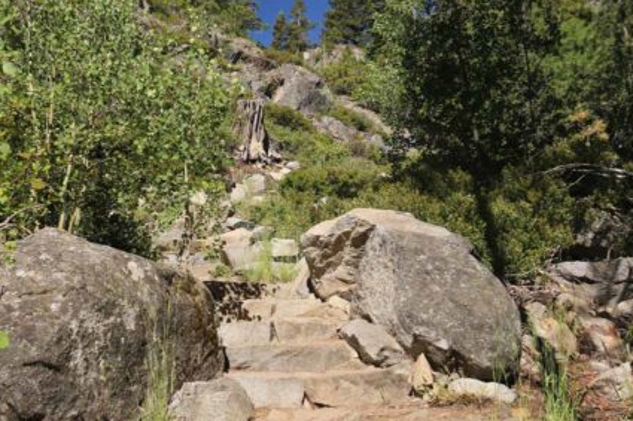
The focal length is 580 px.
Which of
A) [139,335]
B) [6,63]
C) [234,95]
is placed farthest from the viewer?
[234,95]

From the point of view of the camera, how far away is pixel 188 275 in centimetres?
595

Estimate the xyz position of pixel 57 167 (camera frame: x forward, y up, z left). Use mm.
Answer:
(6360, 470, 2823)

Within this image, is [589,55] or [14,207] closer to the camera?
[14,207]

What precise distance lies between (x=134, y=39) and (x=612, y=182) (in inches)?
284

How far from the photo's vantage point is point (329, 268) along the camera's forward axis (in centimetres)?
803

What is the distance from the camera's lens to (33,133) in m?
6.31

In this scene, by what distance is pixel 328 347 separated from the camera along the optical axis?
656cm

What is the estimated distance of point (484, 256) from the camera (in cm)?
843

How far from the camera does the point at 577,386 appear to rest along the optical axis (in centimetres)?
598

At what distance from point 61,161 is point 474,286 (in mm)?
4644

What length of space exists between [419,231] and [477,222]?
1.89m

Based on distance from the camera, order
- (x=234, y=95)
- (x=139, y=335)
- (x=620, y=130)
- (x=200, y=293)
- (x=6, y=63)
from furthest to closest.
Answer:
(x=620, y=130), (x=234, y=95), (x=200, y=293), (x=139, y=335), (x=6, y=63)

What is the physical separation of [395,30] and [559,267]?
20.9ft

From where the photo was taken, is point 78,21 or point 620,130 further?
point 620,130

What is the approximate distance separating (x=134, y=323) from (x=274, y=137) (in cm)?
2335

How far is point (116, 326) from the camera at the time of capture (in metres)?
4.63

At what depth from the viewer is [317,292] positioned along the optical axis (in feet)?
27.1

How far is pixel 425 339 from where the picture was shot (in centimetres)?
610

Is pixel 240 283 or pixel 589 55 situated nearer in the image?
pixel 240 283

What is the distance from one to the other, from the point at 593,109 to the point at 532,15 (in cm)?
211

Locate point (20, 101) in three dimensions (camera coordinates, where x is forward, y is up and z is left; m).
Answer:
(5.84, 1.09, 2.96)

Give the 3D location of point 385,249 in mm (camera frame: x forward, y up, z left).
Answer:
(6887, -457, -807)
